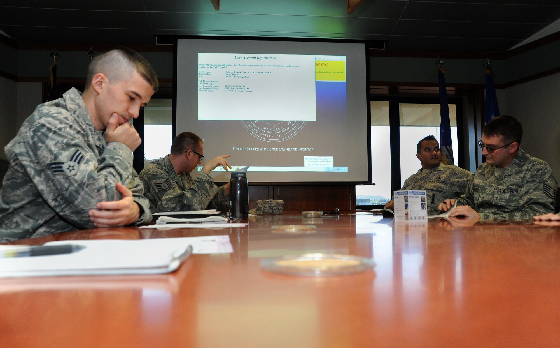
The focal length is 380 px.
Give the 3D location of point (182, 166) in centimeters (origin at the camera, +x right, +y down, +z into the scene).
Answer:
(-72, -5, 280)

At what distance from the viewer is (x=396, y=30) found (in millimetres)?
4098

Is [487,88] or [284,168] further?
[487,88]

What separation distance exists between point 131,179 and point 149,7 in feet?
9.30

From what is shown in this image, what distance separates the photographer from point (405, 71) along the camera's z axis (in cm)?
463

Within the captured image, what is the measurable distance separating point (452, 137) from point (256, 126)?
3055 mm

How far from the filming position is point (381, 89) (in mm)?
4781

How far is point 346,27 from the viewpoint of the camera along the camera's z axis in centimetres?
399

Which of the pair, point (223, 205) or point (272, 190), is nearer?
point (223, 205)

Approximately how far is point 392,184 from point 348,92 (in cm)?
197

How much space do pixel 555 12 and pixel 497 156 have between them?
8.26 feet

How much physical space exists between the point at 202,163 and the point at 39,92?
91.3 inches

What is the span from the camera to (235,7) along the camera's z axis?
11.9 feet

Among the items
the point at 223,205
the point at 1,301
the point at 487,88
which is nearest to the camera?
the point at 1,301

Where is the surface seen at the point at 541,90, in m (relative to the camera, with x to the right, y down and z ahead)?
(2.92, -0.93, 4.26)

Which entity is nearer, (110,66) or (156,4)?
(110,66)

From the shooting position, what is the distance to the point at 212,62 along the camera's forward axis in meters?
3.65

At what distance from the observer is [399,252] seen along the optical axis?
0.52 meters

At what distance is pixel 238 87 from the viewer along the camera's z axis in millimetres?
3664

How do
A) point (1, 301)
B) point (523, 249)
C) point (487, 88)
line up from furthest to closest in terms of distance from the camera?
point (487, 88), point (523, 249), point (1, 301)

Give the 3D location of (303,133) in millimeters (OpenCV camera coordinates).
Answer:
(223, -395, 3686)

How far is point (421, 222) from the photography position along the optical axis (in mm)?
1216

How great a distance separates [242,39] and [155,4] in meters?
0.85
